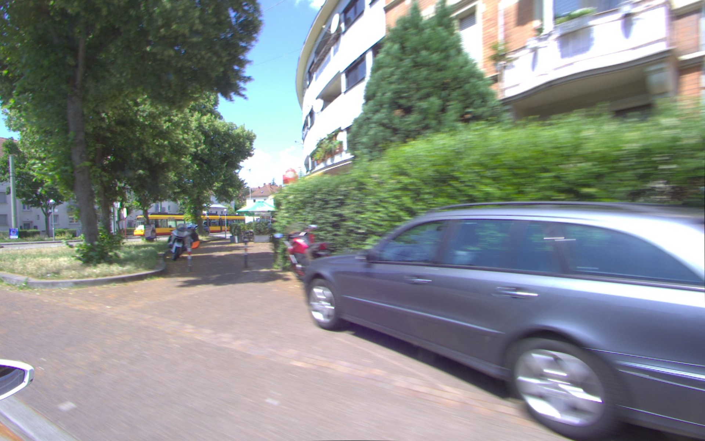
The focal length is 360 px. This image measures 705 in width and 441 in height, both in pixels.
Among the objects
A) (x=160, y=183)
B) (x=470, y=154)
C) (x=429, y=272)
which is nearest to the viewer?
(x=429, y=272)

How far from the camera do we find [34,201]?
1685 inches

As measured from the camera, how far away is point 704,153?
3.30 metres

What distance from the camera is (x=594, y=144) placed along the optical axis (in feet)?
12.9

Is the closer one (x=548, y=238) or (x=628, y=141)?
(x=548, y=238)

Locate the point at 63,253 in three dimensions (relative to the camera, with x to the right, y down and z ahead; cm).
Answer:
(-1004, 88, 1251)

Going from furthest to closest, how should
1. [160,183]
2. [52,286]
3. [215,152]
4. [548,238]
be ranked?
1. [215,152]
2. [160,183]
3. [52,286]
4. [548,238]

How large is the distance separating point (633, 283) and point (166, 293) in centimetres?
714

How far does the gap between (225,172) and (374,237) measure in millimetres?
27414

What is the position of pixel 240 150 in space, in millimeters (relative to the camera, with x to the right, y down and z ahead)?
(-10057, -6567, 32300)

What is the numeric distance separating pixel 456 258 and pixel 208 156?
96.8ft

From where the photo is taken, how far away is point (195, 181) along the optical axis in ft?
104

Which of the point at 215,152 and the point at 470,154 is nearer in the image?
the point at 470,154

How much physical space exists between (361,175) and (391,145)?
97 cm

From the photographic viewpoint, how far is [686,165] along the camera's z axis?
10.9ft

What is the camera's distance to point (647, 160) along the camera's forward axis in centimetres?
353

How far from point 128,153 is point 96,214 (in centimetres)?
990

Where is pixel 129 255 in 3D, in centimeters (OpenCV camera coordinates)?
(-680, 81, 1095)

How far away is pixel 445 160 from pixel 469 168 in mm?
383

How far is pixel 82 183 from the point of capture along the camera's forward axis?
9235mm

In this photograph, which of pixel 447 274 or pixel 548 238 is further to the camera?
pixel 447 274

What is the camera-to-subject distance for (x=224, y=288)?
723 cm

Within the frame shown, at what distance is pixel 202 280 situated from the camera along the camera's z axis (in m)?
8.19
